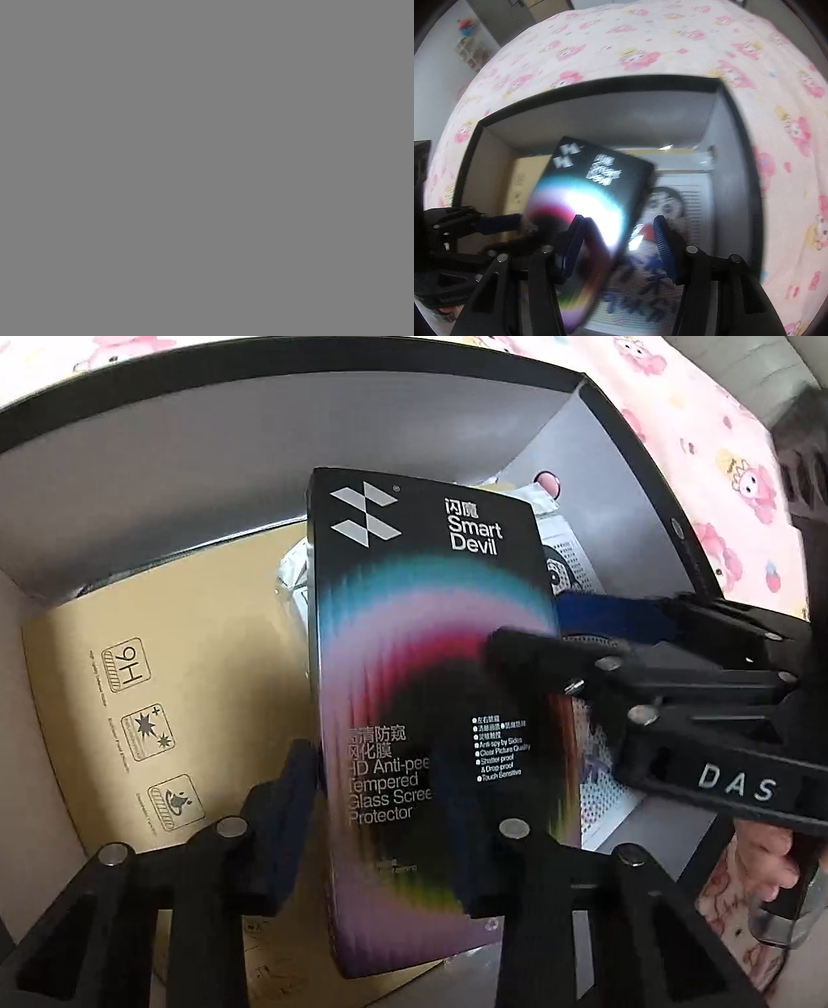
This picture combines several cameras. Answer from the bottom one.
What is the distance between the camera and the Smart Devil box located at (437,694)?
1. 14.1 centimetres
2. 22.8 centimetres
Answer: 1. 14.1 centimetres
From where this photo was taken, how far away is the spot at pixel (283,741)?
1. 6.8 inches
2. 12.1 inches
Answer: 1. 6.8 inches
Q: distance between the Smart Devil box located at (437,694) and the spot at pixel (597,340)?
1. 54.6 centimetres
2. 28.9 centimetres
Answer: 1. 54.6 centimetres
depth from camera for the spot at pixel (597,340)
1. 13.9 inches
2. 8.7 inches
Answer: 1. 13.9 inches
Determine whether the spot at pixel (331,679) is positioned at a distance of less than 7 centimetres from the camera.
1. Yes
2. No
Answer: 2. No
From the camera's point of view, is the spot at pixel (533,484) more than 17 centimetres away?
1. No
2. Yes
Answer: 2. Yes
